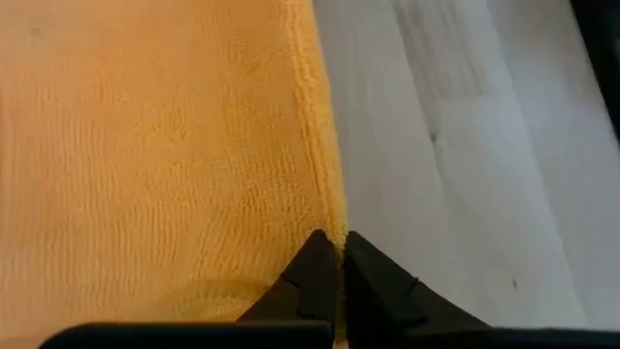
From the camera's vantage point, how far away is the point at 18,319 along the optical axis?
115mm

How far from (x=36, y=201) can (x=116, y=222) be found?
28 millimetres

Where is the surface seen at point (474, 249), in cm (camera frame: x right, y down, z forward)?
(6.7, 3.1, 15.5)

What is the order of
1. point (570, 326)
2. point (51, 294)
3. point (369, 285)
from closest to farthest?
point (369, 285)
point (51, 294)
point (570, 326)

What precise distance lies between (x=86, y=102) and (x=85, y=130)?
11mm

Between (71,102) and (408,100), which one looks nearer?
(71,102)

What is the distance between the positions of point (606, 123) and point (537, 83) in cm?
3.8

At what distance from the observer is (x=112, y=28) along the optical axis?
13.9 centimetres

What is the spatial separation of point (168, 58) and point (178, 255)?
0.236 feet

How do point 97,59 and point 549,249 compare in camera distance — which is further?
point 549,249

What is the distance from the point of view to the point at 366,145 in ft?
0.507

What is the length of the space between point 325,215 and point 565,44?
152 millimetres

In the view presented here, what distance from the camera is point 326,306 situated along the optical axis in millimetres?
64

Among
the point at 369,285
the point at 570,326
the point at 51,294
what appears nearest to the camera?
the point at 369,285

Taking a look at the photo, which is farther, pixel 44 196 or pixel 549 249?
pixel 549 249

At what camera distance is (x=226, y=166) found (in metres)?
0.128

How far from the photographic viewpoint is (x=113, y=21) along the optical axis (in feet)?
0.461

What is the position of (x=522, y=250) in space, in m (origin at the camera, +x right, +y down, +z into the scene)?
(0.090, 0.032, 0.158)

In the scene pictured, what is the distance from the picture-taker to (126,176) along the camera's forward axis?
125mm

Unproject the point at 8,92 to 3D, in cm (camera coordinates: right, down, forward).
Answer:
(-10.5, -2.9, 12.8)

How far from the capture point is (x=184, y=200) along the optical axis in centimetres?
12.5

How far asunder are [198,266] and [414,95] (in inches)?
4.36

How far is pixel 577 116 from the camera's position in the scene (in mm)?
174
